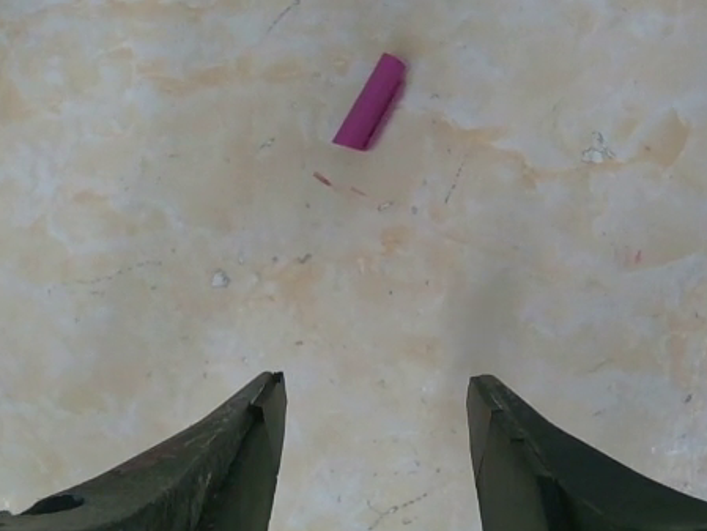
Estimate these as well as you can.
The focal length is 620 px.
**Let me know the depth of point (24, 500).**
32.9 cm

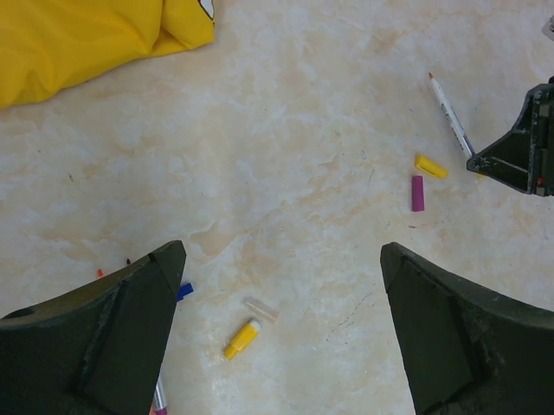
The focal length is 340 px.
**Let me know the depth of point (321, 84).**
37.6 cm

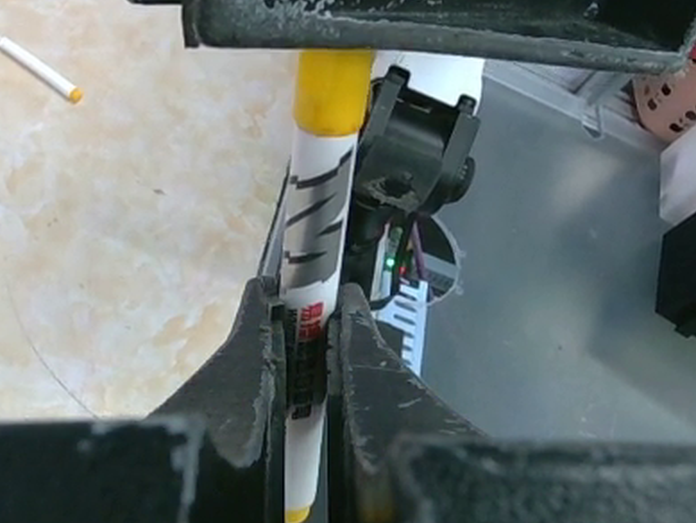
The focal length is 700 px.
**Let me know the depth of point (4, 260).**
41.9 cm

